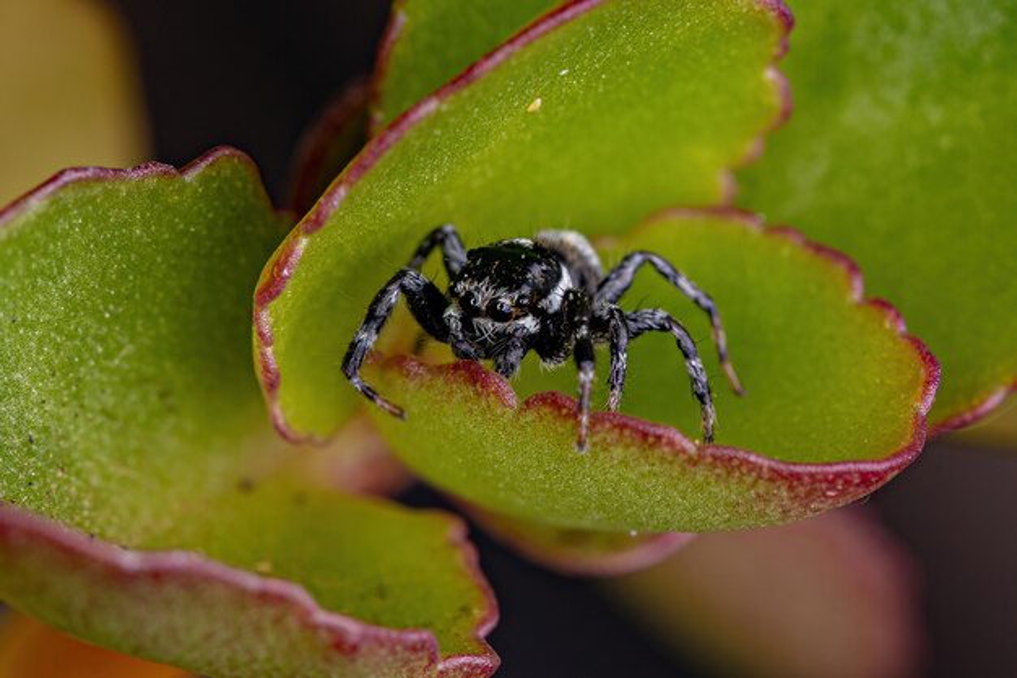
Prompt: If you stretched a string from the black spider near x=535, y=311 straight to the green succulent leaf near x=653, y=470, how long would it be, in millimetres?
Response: 11mm

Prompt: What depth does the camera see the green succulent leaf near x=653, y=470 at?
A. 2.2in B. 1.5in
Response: B.

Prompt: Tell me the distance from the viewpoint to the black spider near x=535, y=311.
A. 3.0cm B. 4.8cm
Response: B.

